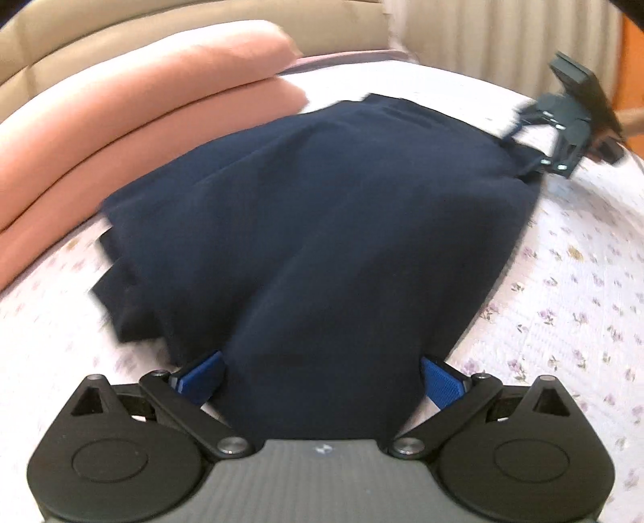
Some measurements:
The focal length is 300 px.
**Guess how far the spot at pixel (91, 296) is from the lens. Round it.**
20 centimeters

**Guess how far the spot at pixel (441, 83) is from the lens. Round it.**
77 centimeters

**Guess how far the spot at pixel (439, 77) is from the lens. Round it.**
85 centimeters

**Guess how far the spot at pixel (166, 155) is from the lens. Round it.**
33 centimeters

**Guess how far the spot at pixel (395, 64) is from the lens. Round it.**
101 centimeters

